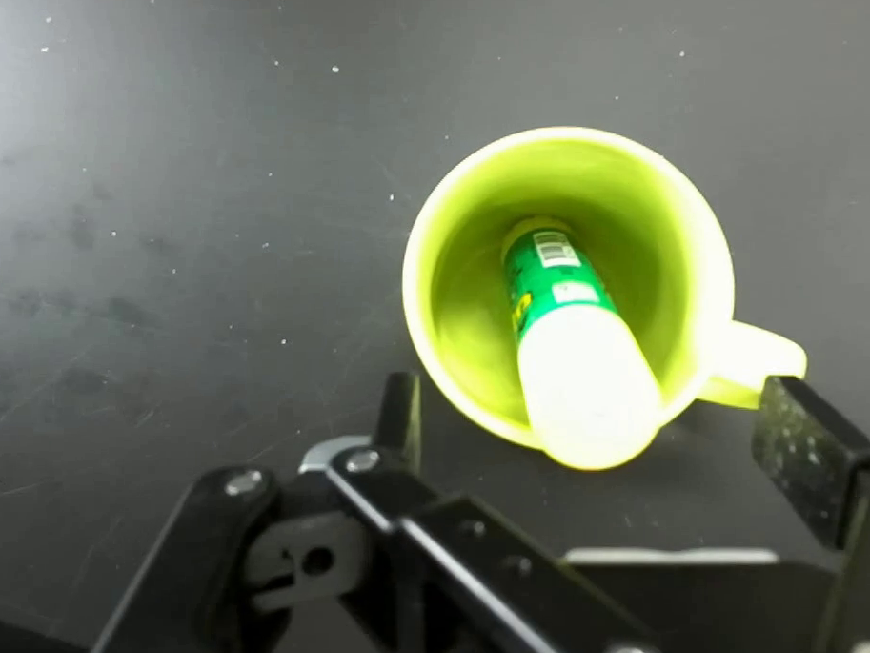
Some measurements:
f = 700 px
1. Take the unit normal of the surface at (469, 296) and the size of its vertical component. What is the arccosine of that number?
~8 deg
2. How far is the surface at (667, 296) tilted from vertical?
~4 deg
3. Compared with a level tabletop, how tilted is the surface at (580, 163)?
~88 deg
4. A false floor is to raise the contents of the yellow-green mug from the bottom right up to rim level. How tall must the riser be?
~8.9 centimetres
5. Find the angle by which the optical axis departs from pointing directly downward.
~7 deg
